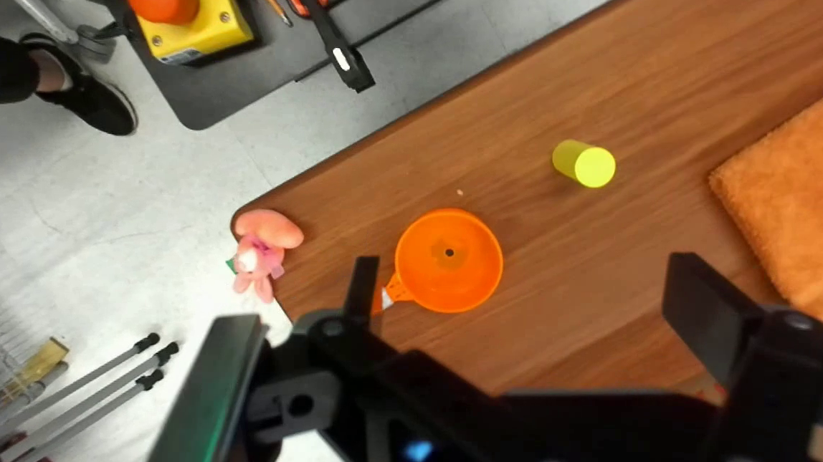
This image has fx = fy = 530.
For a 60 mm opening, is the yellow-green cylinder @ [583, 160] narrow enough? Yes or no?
Yes.
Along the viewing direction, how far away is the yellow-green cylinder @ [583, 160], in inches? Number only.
15.5
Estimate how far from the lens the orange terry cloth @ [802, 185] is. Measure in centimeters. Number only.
43.1
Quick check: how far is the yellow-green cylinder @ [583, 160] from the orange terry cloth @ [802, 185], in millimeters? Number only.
194
